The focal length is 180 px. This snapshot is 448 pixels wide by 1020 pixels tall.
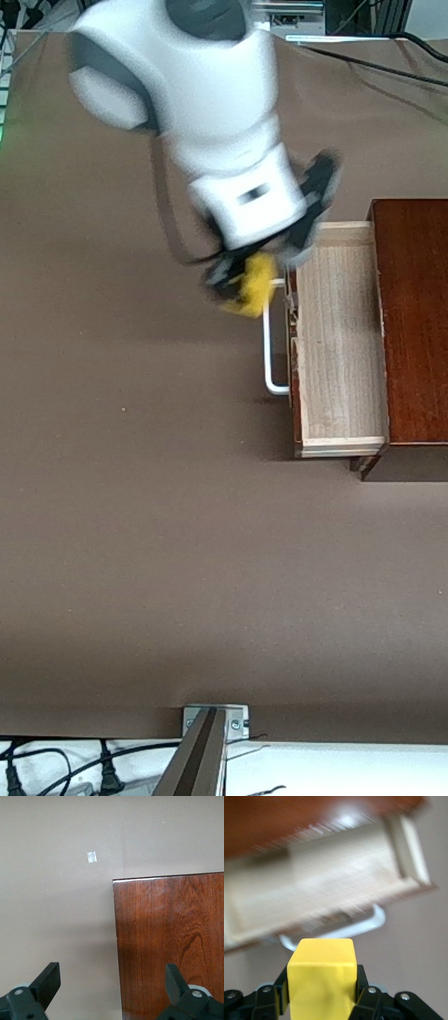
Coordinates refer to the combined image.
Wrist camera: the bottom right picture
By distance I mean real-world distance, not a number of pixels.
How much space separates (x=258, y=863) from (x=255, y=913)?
8.7 centimetres

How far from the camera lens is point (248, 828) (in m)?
0.23

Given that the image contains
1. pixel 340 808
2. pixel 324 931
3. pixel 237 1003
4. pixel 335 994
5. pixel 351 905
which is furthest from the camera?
pixel 324 931

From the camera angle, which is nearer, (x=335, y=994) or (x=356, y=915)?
(x=335, y=994)

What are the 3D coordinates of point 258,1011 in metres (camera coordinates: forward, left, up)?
(0.090, 0.039, -0.052)

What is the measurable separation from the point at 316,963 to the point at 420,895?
40.7 centimetres

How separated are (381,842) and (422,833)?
20.0 cm

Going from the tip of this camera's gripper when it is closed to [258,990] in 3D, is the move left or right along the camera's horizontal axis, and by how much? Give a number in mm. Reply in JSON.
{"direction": "left", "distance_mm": 40}

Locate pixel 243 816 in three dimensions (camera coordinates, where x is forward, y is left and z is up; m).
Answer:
(0.228, 0.117, 0.116)

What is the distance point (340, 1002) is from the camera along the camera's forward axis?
13.3 cm

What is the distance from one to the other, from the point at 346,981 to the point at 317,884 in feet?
0.71

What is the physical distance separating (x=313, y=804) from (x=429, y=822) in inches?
14.25

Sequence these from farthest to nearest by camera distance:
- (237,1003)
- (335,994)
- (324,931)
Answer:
1. (324,931)
2. (335,994)
3. (237,1003)

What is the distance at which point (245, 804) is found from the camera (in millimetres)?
228

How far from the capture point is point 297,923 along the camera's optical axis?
31.4 centimetres

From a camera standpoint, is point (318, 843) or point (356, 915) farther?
point (356, 915)

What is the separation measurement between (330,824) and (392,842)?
0.15 m

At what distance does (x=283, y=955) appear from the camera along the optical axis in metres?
0.44

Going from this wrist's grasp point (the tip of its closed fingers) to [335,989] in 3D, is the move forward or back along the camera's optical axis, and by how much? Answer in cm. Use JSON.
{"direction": "back", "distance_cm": 3.2}

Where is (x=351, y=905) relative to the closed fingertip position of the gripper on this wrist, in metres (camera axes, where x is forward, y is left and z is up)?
(0.139, -0.036, 0.065)

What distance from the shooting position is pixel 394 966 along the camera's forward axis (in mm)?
455

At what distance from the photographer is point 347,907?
30.4cm

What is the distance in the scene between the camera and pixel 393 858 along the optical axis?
1.088 feet

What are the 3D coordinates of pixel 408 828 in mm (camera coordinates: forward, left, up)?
(308, -124, 136)

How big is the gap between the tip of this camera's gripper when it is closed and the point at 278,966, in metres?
0.31

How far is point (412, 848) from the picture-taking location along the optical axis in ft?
1.02

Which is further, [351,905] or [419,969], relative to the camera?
[419,969]
